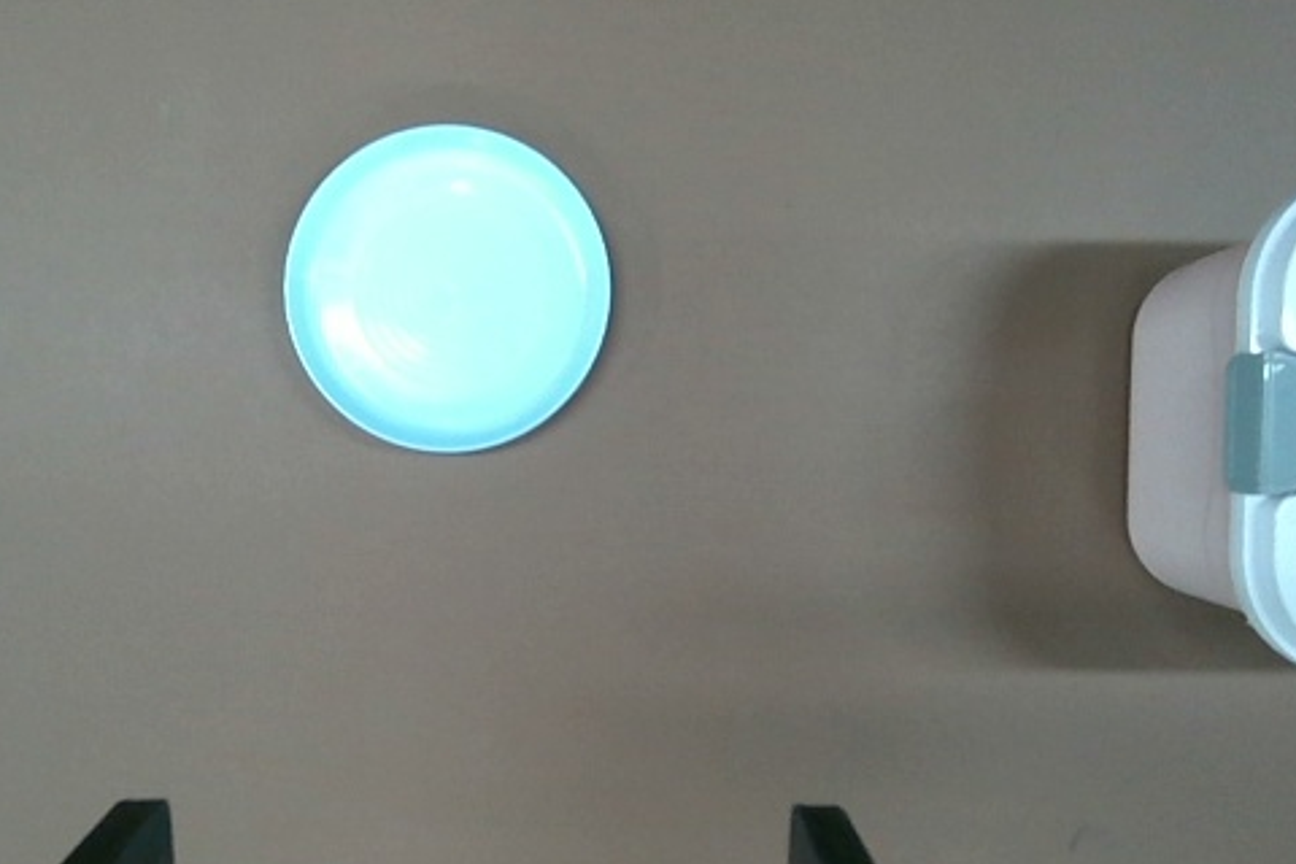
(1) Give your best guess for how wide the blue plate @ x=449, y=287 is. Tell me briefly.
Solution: Close to 0.186 m.
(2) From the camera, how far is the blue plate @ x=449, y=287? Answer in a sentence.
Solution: I'd estimate 0.605 m.
